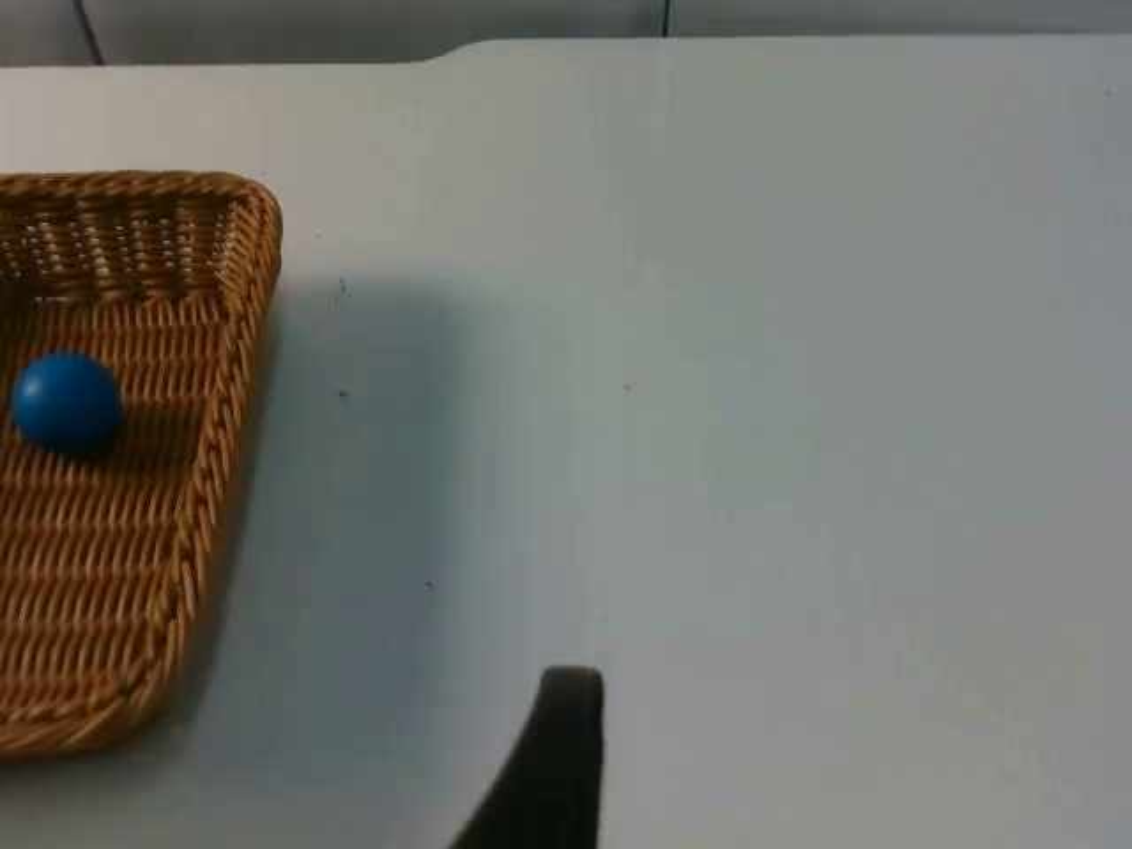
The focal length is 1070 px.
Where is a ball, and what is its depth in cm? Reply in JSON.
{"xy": [69, 400], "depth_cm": 46.6}
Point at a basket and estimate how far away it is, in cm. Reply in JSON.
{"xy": [239, 391], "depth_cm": 44.6}
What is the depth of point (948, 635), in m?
0.43
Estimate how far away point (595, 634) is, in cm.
43.7
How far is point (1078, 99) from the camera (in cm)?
68.4
